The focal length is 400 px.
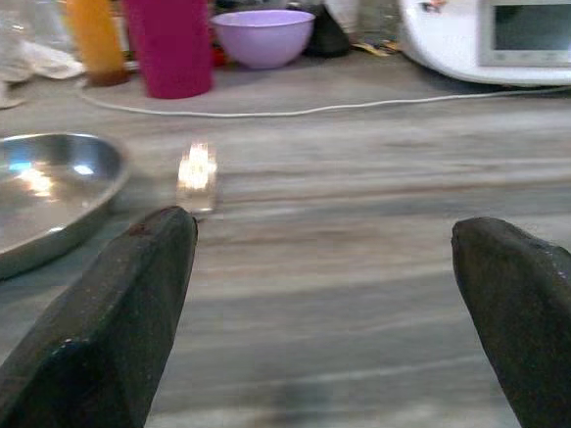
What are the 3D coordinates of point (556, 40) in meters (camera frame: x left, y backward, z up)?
(-0.291, -0.419, 0.186)

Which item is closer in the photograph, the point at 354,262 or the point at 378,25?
the point at 354,262

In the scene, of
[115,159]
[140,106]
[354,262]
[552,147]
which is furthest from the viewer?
[140,106]

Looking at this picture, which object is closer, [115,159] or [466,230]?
[466,230]

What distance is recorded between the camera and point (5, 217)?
0.25 m

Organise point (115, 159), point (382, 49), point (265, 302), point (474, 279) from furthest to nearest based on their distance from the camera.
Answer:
point (382, 49) > point (115, 159) > point (265, 302) > point (474, 279)

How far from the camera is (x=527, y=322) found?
72 millimetres

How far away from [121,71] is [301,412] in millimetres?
494

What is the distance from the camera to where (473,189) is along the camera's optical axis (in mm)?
283

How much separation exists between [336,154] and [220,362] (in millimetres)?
207

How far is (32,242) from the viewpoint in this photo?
0.19 m

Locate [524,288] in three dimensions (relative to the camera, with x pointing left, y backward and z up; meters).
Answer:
(-0.044, -0.073, -0.014)

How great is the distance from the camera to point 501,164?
31.2cm

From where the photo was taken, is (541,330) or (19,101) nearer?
(541,330)

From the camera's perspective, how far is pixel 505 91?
1.478ft

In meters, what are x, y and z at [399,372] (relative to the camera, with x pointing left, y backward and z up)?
(-0.048, -0.168, -0.066)

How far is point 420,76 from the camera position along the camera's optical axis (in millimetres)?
505

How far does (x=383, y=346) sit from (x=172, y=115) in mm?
327

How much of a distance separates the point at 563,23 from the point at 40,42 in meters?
0.74

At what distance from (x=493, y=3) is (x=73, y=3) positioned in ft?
1.56

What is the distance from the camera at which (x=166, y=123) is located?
0.39 m

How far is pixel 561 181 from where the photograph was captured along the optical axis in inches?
11.39

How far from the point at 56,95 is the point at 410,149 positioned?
42.6 cm
